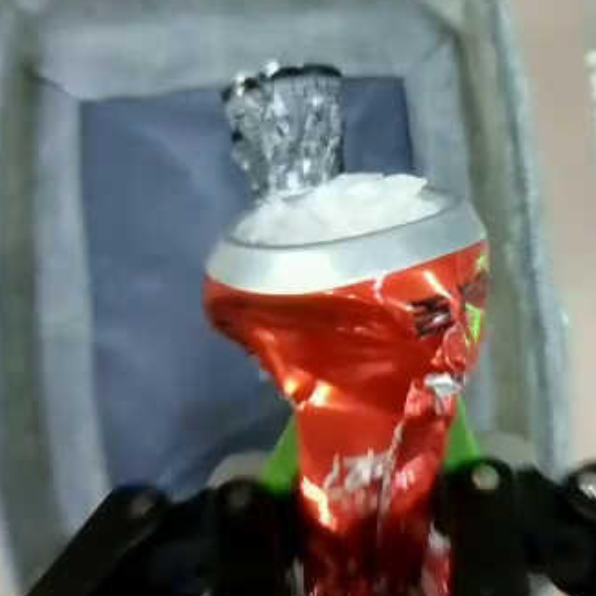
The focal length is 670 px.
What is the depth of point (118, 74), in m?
0.307
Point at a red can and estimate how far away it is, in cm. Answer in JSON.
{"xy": [357, 355], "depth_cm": 10.5}
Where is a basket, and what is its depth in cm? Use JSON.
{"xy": [0, 245], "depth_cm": 24.7}
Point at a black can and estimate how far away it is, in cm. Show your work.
Position in the image: (287, 131)
Endpoints: (232, 131), (343, 131)
Size in pixels = 343 - 232 = 111 px
Physical size ≈ 4.8 cm
Distance = focal length × physical size / size in pixels = 670 × 4.8 / 111 = 29.0 cm
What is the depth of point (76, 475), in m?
0.282
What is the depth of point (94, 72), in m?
0.304
